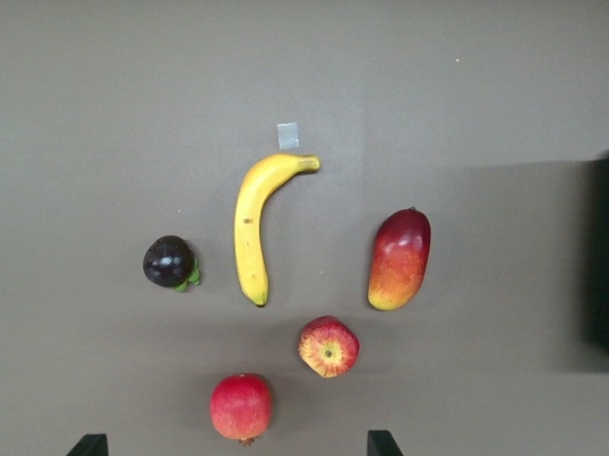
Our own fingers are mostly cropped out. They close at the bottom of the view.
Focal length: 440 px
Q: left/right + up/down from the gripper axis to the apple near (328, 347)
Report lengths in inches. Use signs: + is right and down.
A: 3.1, 1.9
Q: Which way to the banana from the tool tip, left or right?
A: right
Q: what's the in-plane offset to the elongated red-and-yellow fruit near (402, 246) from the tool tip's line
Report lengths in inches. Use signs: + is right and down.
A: 6.2, -2.7
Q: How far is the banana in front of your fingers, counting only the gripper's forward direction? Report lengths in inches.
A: 14.2
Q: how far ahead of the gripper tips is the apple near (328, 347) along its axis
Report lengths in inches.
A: 13.2
